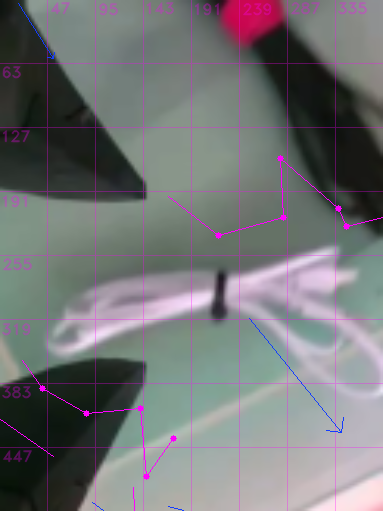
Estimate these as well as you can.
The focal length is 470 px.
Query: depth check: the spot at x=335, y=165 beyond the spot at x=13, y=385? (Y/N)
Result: Y
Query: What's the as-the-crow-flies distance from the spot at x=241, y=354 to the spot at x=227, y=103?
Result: 4.1 inches
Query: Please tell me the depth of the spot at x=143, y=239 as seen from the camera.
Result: 7.6 inches
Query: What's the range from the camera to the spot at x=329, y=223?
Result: 7.7 inches
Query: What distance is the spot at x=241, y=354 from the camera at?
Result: 7.9 inches
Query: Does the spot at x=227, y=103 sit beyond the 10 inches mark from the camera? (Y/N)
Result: N
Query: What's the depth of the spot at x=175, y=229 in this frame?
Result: 7.6 inches
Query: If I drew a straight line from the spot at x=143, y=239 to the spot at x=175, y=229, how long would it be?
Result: 0.5 inches
